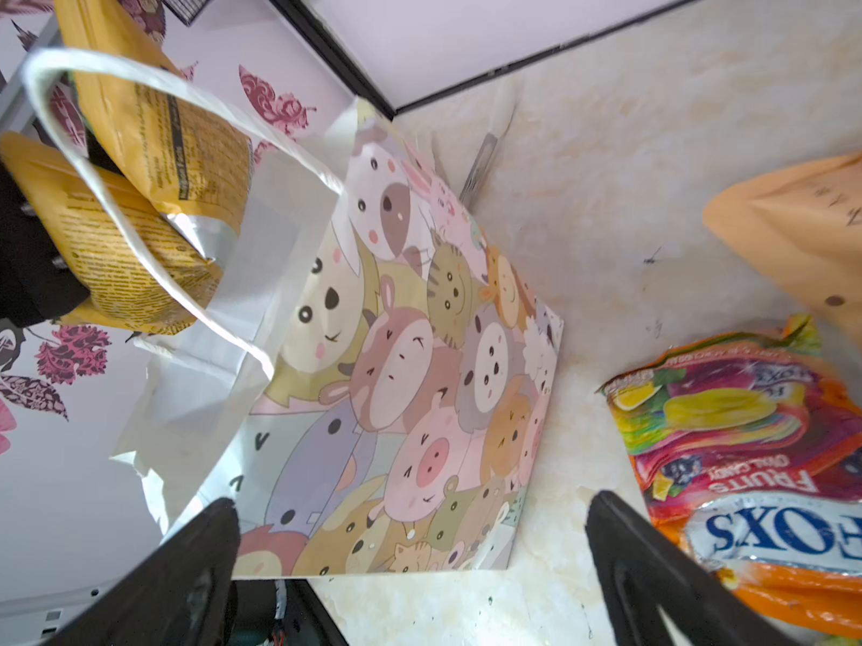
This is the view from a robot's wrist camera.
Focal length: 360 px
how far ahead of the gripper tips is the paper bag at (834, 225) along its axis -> 130 millimetres or so.
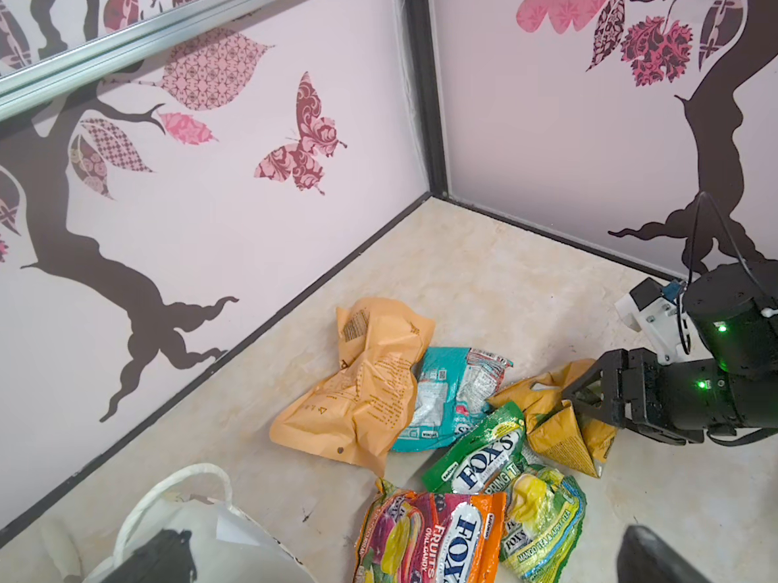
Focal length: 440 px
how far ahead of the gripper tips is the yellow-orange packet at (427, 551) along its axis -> 220 millimetres or so.
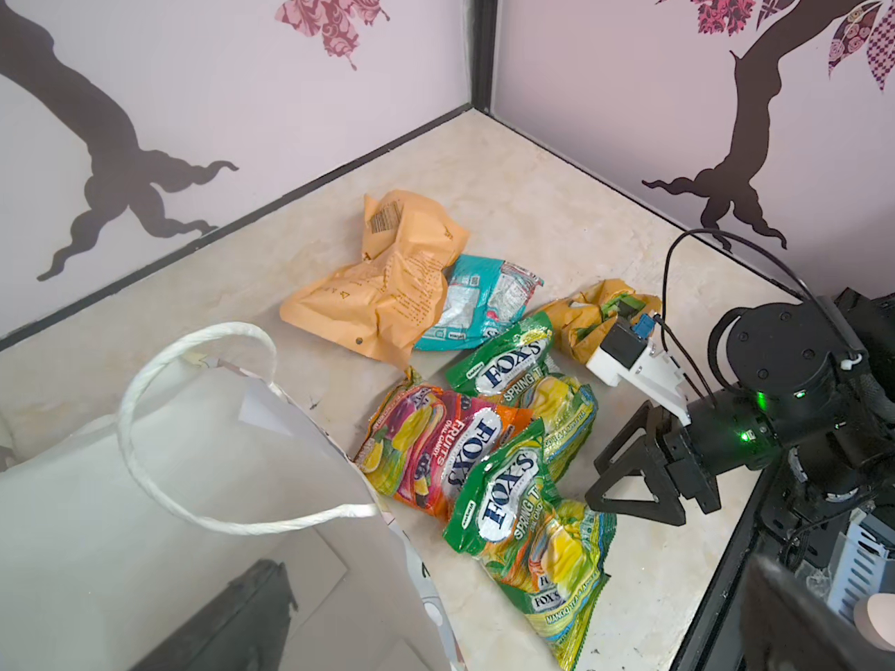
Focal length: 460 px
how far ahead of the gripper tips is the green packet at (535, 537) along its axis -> 223 millimetres or so.
